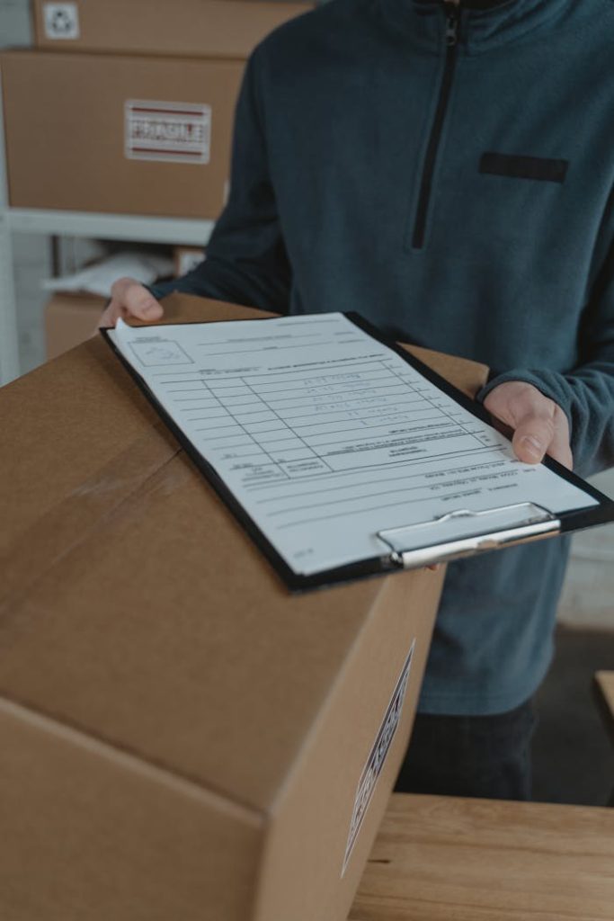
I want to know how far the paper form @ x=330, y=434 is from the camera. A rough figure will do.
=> ~32 inches
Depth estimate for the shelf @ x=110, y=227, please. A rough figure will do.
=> ~71 inches
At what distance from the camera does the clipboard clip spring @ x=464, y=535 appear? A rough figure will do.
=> ~29 inches
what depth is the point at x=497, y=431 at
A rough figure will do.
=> ~33 inches
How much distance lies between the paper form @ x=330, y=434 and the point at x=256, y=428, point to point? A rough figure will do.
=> ~2 inches
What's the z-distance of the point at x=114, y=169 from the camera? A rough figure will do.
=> ~70 inches
